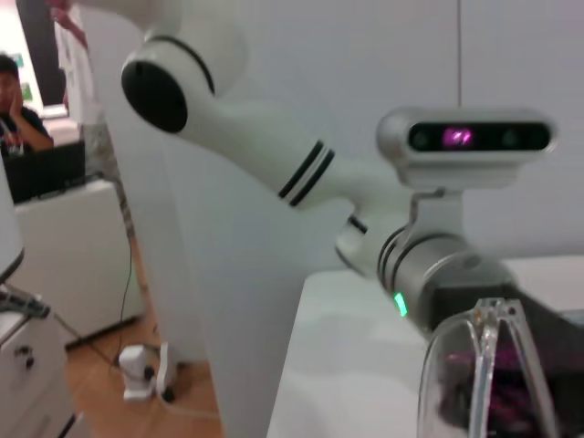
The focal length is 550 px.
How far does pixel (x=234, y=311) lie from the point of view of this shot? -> 82.5 cm
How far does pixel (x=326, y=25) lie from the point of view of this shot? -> 70.1 cm
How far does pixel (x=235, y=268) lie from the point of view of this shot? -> 80.9 cm
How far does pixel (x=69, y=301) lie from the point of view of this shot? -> 164.7 cm
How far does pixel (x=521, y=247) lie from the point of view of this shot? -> 79.1 cm
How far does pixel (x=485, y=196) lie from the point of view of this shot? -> 76.7 cm
